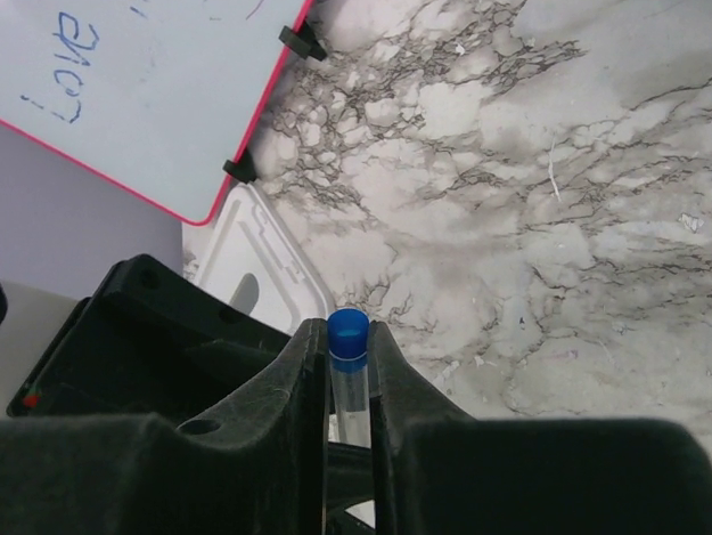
### I'm checking: pixel (422, 81) further than 50 cm from the camera?
nope

### farther from camera: pixel (427, 365) or pixel (75, 78)?
pixel (75, 78)

### Not the pixel distance, the real one: how far is pixel (75, 78) from pixel (63, 283)?
around 26.6 cm

### Which is the closer of the two, pixel (187, 429) or pixel (75, 432)?
pixel (75, 432)

### Check whether the distance from the camera to pixel (648, 43) exceeds 40 cm.
nope

### Looking at this photo, what's the depth of pixel (63, 283)?
around 63.6 cm

